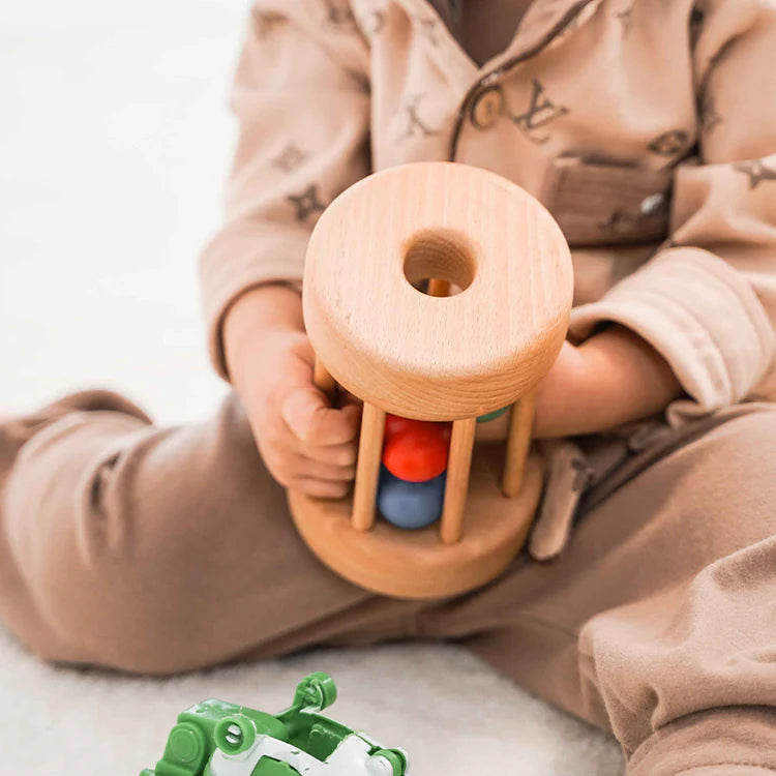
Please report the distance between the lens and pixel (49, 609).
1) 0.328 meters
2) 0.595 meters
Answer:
2) 0.595 meters
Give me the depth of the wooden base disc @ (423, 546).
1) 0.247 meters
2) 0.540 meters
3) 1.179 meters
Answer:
2) 0.540 meters
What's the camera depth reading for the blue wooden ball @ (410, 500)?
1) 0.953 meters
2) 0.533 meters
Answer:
2) 0.533 meters
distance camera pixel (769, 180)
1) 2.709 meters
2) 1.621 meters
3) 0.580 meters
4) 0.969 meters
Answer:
3) 0.580 meters
